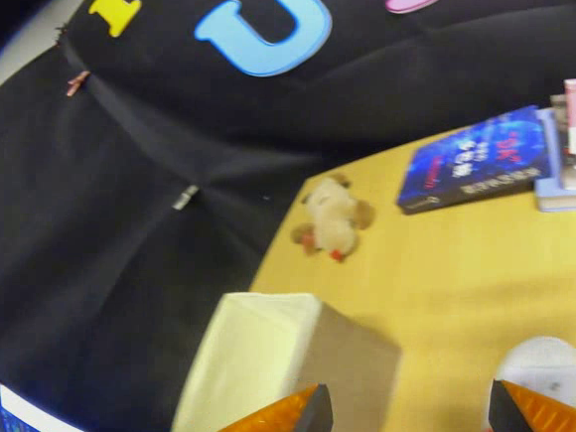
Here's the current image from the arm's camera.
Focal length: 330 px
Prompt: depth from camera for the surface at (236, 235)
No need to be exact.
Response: 116 cm.

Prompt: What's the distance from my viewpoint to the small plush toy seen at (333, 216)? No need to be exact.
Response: 61 cm.

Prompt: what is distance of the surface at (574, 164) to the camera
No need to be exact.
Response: 27 cm.

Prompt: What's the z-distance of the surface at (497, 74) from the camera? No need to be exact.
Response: 52 cm.

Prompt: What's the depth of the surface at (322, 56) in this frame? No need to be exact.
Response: 68 cm.

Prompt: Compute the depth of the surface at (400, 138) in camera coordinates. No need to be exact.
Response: 79 cm.

